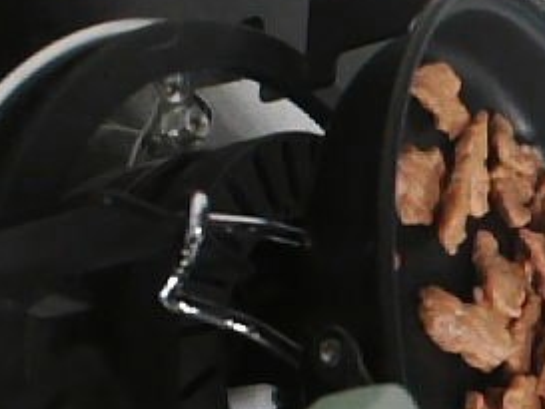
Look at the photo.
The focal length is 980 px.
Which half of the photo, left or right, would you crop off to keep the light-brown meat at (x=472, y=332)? left
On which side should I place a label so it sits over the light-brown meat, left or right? right
